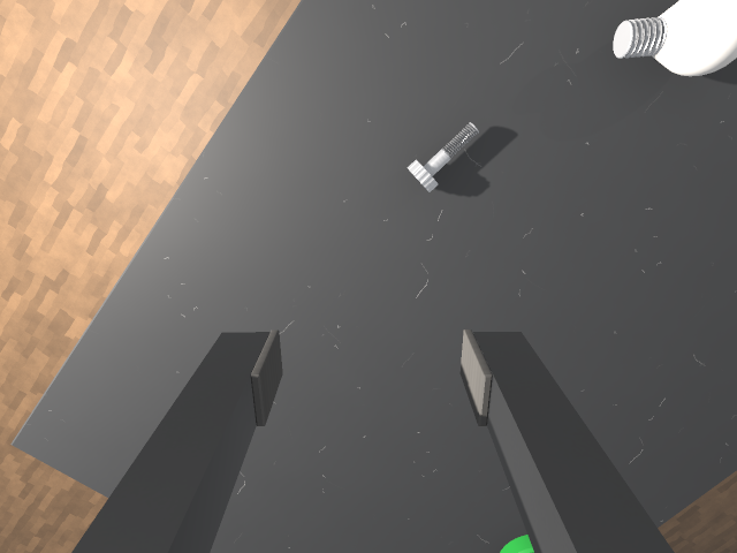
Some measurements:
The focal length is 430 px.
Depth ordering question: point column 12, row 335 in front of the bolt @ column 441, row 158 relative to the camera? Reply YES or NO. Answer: NO.
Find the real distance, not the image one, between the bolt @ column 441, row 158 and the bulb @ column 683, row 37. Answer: 18.5cm.
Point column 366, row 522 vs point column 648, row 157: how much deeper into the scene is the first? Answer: 14.0cm.
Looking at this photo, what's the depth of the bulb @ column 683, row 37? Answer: 30.7cm.
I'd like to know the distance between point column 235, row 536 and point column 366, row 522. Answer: 16.2cm.
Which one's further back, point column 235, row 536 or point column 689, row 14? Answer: Point column 235, row 536.
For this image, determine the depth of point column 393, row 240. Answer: 40.5cm.
